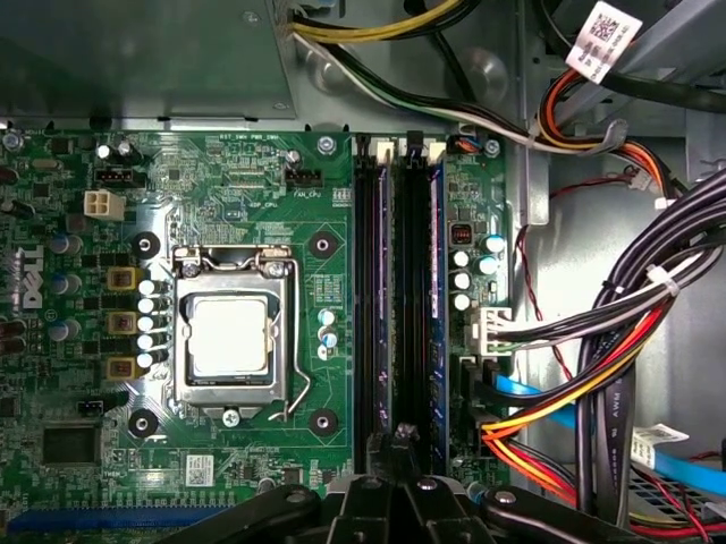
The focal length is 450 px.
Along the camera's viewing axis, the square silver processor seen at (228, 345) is 184 millimeters out.
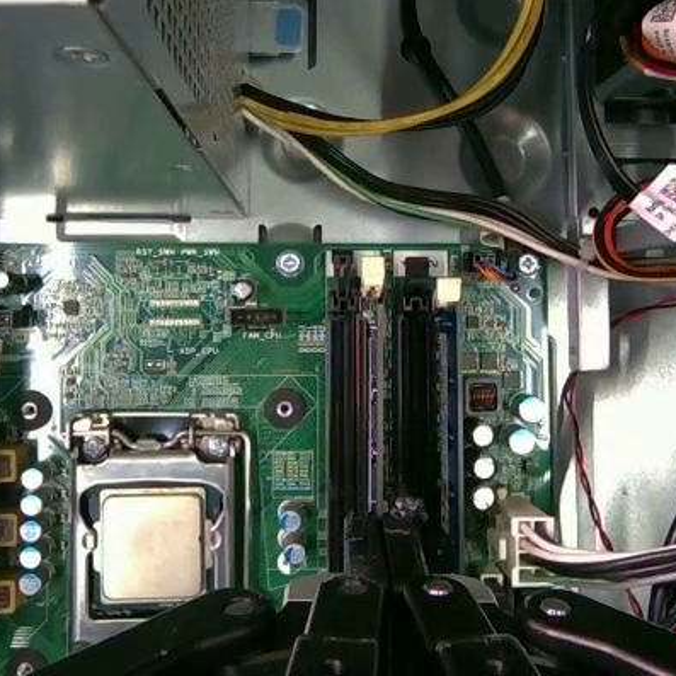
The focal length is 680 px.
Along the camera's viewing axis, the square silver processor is 192 millimeters out.
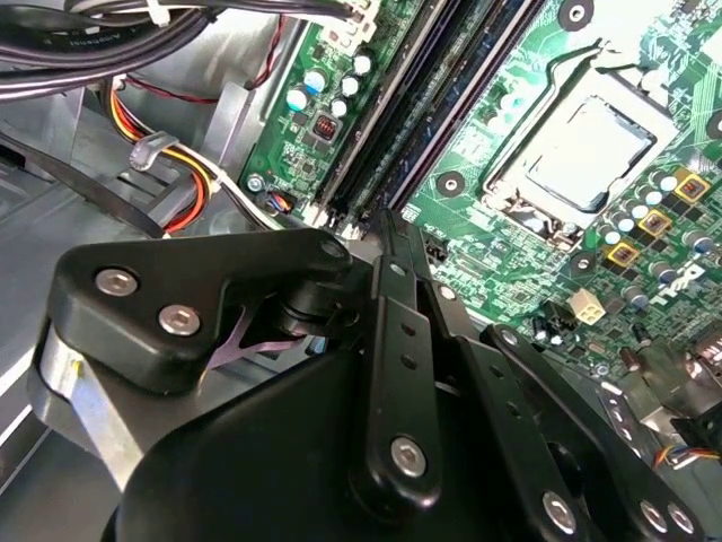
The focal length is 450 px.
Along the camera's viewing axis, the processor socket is 172 millimeters out.
